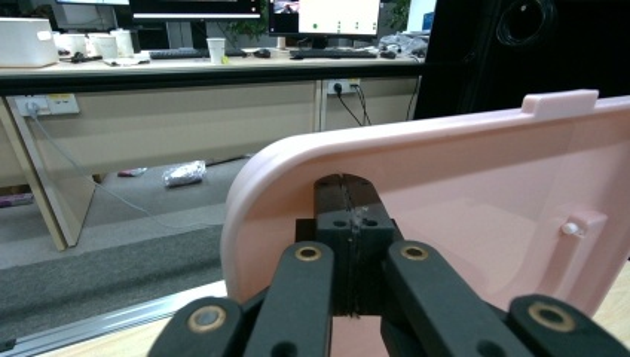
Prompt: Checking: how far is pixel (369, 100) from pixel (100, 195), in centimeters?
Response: 158.2 centimeters

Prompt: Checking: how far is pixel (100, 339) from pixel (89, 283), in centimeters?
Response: 112.7 centimeters

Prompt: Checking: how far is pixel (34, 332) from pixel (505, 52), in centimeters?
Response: 186.5 centimeters

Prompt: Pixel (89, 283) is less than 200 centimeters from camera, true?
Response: Yes

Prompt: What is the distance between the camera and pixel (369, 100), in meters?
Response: 1.637 meters

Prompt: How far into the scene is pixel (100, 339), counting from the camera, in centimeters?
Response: 34.4 centimeters

